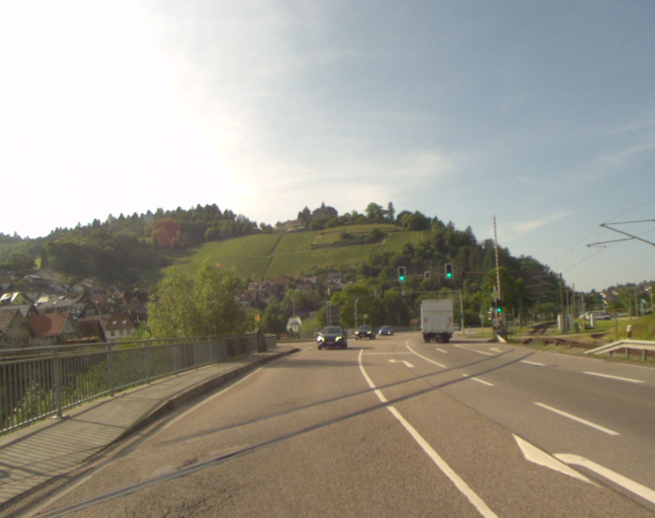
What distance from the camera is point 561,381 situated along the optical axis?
14.8m

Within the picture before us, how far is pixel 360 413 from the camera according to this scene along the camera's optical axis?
9.85 metres

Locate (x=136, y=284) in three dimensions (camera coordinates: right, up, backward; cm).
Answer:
(-1495, -212, -3986)

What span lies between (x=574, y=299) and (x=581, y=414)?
57.5 m

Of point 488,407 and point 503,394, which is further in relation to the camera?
point 503,394

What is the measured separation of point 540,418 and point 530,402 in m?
1.87

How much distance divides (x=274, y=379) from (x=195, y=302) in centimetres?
868

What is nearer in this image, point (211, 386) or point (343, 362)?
point (211, 386)

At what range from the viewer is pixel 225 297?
2371 cm

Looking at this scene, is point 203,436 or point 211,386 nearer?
point 203,436

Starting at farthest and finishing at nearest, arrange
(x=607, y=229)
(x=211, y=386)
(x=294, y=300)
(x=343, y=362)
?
(x=294, y=300) > (x=607, y=229) > (x=343, y=362) > (x=211, y=386)

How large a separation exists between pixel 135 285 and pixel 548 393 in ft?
113

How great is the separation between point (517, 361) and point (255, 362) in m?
12.5

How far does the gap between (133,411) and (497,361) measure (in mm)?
19718

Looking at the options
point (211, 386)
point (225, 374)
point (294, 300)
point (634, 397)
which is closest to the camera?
point (634, 397)

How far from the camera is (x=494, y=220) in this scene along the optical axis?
48223 millimetres

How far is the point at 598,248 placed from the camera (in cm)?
3089

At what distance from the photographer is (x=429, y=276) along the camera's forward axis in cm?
4652

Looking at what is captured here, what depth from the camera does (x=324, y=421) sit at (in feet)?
29.4

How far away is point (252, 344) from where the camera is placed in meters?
28.0

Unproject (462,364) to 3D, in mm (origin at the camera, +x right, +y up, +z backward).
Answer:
(6095, -4856, -23288)

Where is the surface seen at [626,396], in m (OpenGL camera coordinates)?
(6.63, -3.09, -11.38)

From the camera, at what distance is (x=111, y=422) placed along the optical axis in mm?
8697
